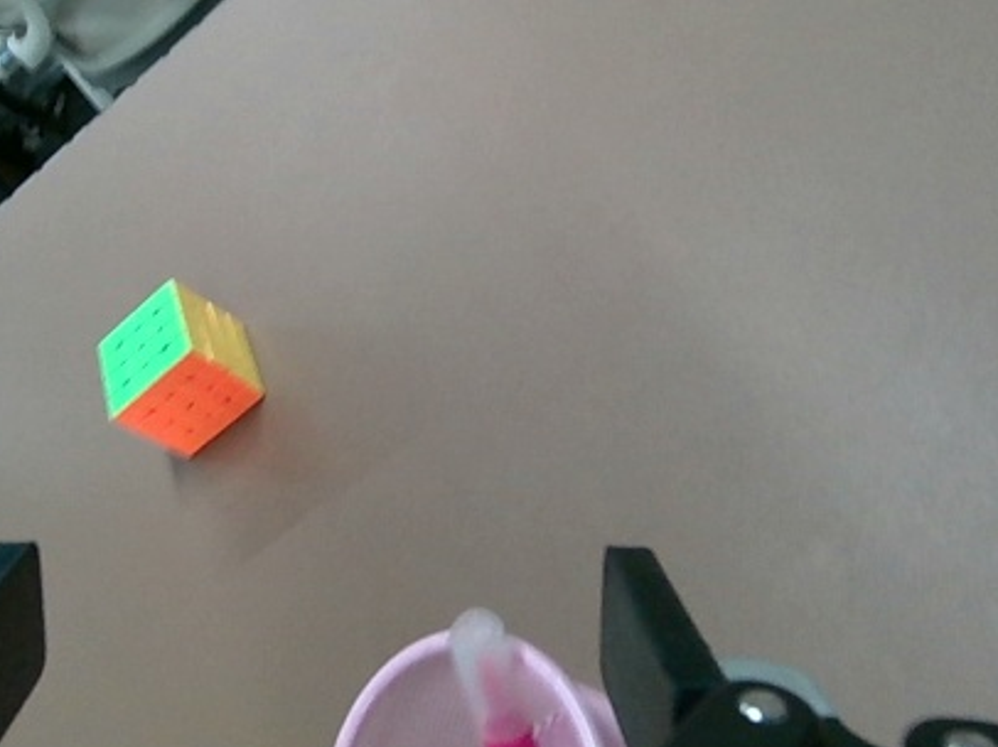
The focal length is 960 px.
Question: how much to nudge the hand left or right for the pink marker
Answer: 4.0 cm to the right

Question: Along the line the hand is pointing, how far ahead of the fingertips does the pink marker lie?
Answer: about 9.7 cm

